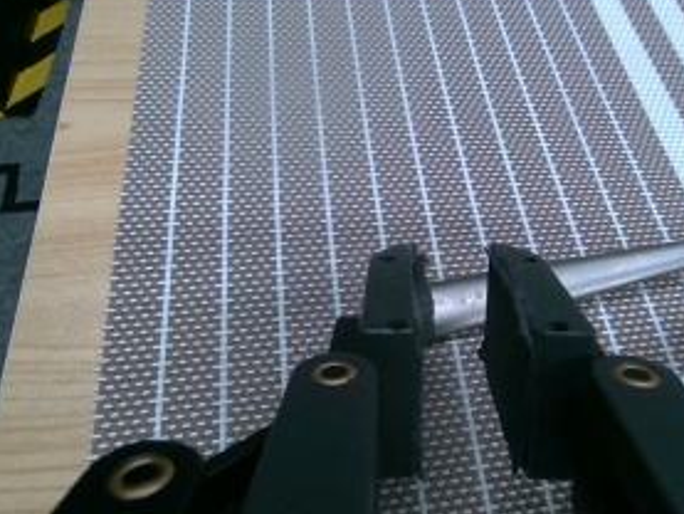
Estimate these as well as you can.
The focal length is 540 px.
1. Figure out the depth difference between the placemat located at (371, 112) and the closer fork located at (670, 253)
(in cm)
The placemat located at (371, 112) sits 2.7 cm further back.
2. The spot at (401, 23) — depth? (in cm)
Roughly 17.6 cm from the viewpoint.
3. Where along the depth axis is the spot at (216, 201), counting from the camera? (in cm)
It's about 14.1 cm away.
